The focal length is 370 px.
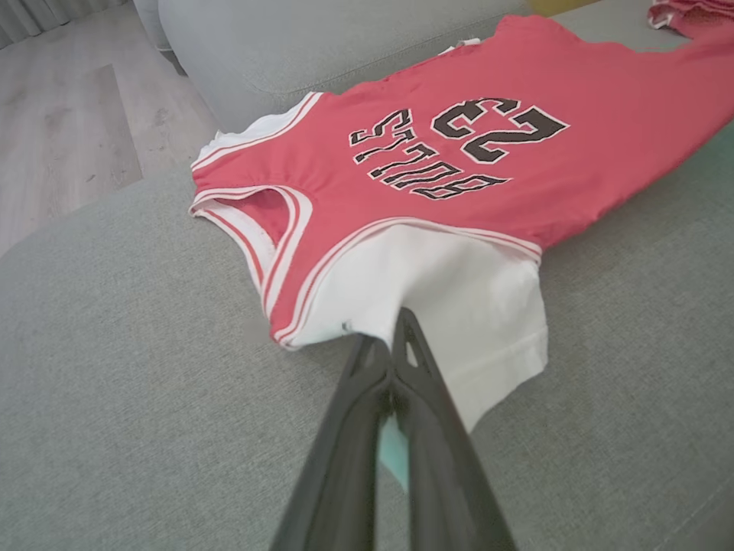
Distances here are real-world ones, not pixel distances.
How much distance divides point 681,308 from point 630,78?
8.65 inches

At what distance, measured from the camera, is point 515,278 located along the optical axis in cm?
15.5

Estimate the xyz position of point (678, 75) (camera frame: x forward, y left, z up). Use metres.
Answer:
(0.280, -0.249, 0.161)

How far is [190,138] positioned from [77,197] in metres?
0.371

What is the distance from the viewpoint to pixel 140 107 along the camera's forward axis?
1.473 metres

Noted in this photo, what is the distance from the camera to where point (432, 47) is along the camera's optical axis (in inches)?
24.03

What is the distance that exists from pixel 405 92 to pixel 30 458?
0.423m

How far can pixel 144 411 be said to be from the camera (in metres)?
0.221

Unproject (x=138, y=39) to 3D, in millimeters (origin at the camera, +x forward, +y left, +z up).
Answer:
(2070, 1226, 1270)

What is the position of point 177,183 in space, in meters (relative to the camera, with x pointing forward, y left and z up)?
(0.383, 0.188, 0.091)

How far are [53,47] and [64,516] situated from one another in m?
3.131

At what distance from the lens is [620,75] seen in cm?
31.7

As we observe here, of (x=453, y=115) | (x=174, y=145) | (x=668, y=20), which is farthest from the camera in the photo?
(x=174, y=145)

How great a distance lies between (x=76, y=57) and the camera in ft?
6.752

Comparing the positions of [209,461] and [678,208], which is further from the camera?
[678,208]

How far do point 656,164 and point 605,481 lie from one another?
199 mm

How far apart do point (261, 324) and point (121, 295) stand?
4.92 inches

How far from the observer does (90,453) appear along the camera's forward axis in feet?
0.694

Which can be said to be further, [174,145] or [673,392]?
[174,145]

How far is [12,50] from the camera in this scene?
2.471 m

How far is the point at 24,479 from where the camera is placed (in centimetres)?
21.2

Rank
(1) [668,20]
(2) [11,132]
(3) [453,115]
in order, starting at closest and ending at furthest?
(3) [453,115] → (1) [668,20] → (2) [11,132]

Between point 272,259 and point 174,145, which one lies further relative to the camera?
point 174,145
